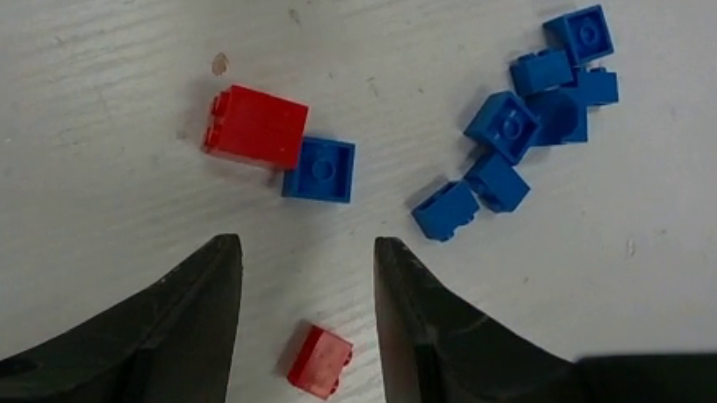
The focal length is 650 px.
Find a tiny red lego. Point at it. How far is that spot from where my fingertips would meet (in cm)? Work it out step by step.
Where the fingertips would meet: pixel (315, 250), depth: about 14.9 cm
Tiny red lego: pixel (324, 356), depth: about 16.5 cm
Ahead = object depth - fingertip depth = 16.5 - 14.9 = 1.6 cm
Right of the fingertips: about 0.2 cm
Down from the fingertips: about 2.9 cm
Straight-line distance = sqrt(ahead^2 + right^2 + down^2) = sqrt(1.6^2 + 0.2^2 + 2.9^2) = 3.3 cm
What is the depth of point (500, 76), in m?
0.194
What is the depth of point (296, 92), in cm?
17.1
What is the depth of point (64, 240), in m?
0.150
